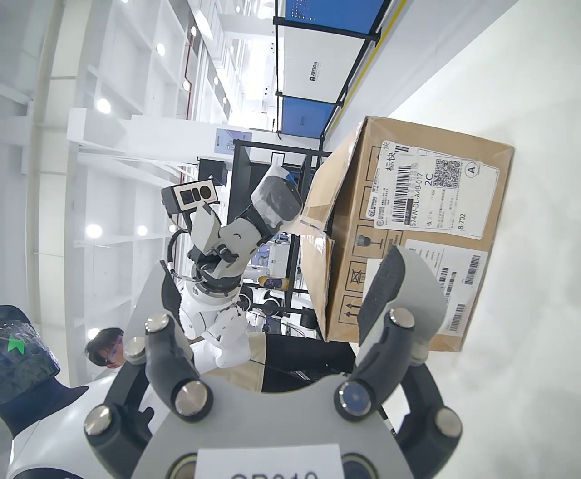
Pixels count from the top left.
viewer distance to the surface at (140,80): 3944 mm.
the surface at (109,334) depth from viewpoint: 1097 mm.
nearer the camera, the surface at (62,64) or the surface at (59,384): The surface at (59,384).
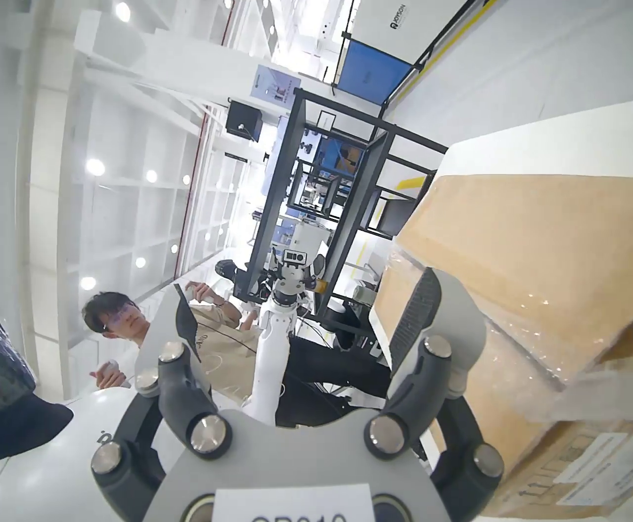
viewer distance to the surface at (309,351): 971 mm.
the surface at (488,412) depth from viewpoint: 166 mm.
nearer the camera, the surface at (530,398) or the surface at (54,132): The surface at (530,398).
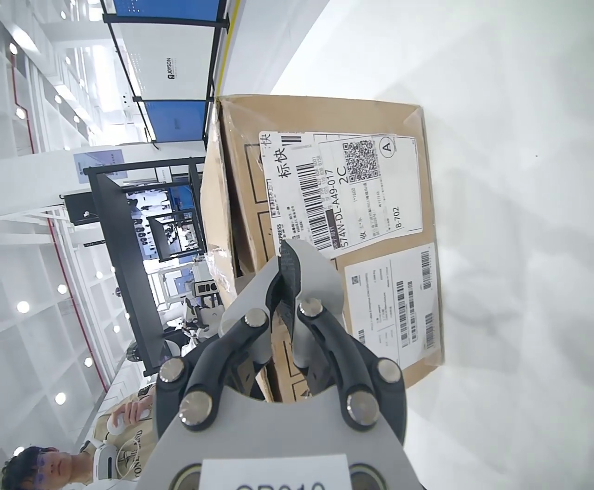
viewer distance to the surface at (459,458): 205 mm.
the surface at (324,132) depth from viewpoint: 134 mm.
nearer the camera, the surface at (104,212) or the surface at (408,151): The surface at (408,151).
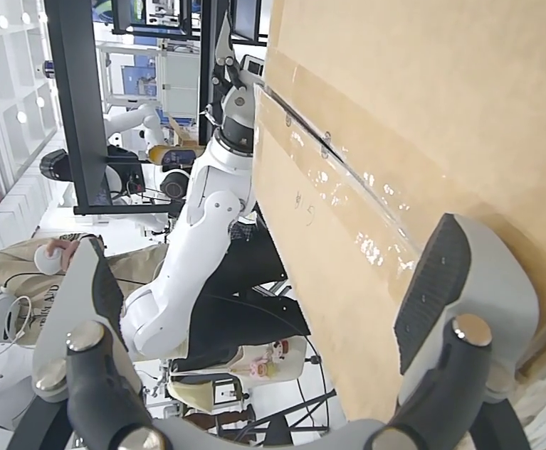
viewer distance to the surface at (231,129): 445 mm.
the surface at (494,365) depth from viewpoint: 74 mm.
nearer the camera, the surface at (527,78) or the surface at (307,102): The surface at (527,78).
